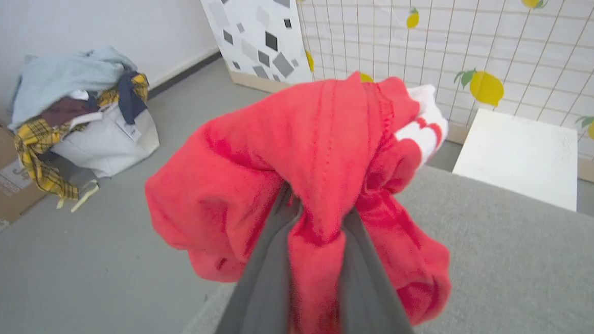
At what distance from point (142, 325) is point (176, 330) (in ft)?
0.331

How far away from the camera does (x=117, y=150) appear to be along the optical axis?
3.239ft

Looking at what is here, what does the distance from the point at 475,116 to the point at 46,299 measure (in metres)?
1.348

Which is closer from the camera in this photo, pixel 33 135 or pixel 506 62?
pixel 506 62

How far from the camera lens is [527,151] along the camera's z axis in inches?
21.58

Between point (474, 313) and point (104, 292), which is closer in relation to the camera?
point (474, 313)

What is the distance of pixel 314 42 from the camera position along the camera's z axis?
0.857m

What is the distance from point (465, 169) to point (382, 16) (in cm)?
45.9

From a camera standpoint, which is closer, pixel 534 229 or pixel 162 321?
pixel 534 229

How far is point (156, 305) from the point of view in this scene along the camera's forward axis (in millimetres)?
648

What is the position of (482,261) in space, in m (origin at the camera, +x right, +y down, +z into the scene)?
(0.164, 0.084, 0.216)

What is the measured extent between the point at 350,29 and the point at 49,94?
0.978 metres

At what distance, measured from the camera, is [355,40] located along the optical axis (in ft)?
2.497

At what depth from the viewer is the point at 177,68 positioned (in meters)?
1.500

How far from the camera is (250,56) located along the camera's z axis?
111.4cm

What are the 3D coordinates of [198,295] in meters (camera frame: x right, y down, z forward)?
(-0.249, 0.323, 0.645)

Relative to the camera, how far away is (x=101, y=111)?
2.925 feet
